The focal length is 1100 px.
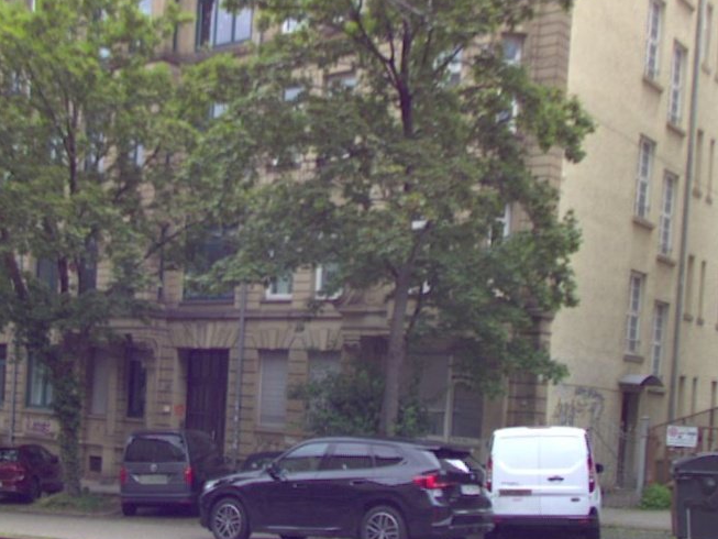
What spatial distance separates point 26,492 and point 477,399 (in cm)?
1099

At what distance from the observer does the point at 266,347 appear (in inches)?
1132

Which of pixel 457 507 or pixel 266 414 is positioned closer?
pixel 457 507

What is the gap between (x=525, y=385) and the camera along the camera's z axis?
24495 millimetres

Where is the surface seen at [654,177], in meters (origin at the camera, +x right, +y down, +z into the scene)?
(7.45, -2.17, 30.18)

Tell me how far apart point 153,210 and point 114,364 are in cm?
635

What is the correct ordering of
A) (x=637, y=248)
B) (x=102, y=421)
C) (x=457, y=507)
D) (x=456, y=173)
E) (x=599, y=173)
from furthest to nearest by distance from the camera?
(x=102, y=421), (x=637, y=248), (x=599, y=173), (x=456, y=173), (x=457, y=507)

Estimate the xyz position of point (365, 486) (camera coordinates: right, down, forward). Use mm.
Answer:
(82, 2813, 14643)

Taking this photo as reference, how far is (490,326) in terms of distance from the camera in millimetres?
19532

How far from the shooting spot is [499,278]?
69.8 ft

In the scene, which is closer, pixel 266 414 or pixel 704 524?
pixel 704 524

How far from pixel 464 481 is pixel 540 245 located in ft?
30.6

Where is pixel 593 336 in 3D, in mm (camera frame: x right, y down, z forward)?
(5392, 1590, 26869)

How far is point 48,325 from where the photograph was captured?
23.8 metres

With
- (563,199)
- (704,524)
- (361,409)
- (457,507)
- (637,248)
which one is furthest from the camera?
(637,248)

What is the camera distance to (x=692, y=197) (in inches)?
1272

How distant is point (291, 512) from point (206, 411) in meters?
15.4

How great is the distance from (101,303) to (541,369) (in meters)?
11.3

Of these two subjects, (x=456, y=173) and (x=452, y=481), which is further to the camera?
(x=456, y=173)

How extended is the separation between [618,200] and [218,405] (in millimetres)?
11431

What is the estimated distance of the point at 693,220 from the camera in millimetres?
32572

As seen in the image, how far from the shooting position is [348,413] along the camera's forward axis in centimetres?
1989

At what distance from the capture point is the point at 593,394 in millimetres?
26946
